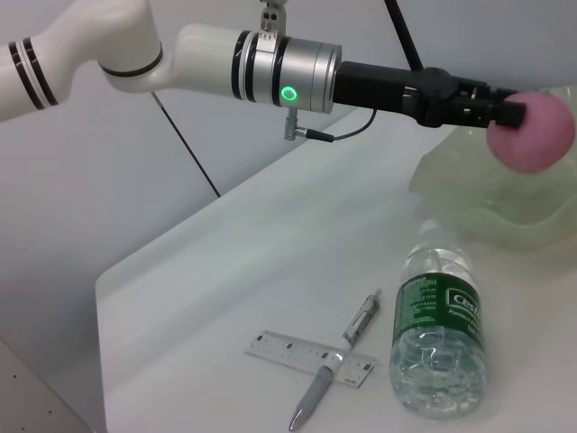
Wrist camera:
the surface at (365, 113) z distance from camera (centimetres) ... 90.4
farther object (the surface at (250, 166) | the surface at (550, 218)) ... surface at (250, 166)
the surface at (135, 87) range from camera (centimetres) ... 45.3
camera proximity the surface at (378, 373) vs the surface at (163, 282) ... surface at (378, 373)
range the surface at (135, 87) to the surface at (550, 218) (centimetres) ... 33.7
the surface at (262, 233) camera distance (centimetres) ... 71.1
